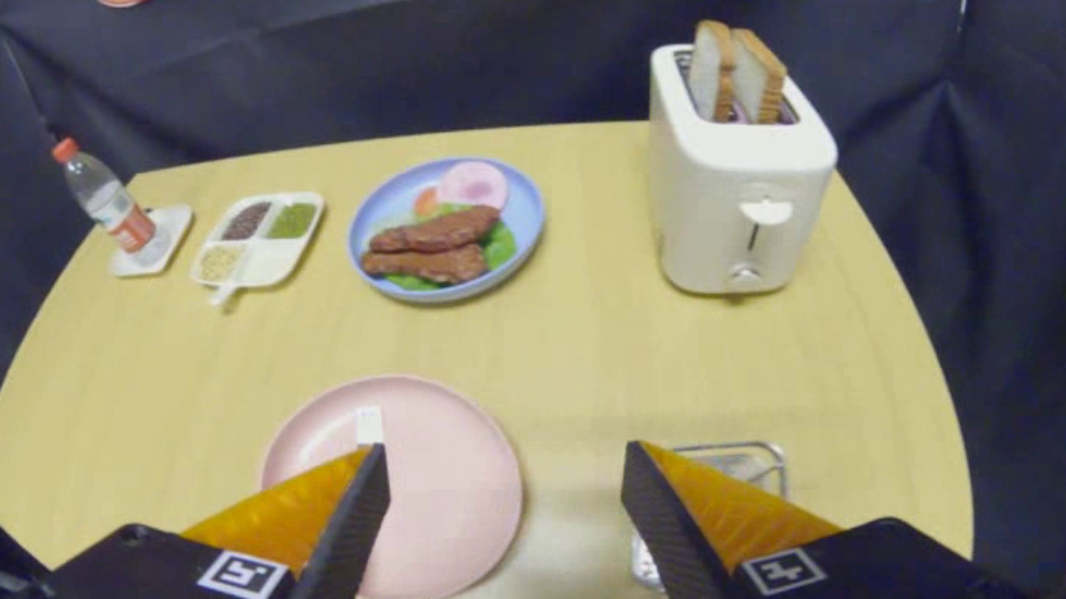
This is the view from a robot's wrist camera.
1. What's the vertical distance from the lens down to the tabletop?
36 centimetres
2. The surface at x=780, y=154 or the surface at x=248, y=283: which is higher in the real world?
the surface at x=780, y=154
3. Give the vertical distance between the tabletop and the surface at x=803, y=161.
17 centimetres
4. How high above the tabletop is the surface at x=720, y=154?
17 centimetres
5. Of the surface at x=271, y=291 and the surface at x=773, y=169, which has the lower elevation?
the surface at x=271, y=291
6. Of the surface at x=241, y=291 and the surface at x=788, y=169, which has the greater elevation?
the surface at x=788, y=169
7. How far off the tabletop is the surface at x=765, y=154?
17 centimetres
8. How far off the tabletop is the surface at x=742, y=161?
17 centimetres
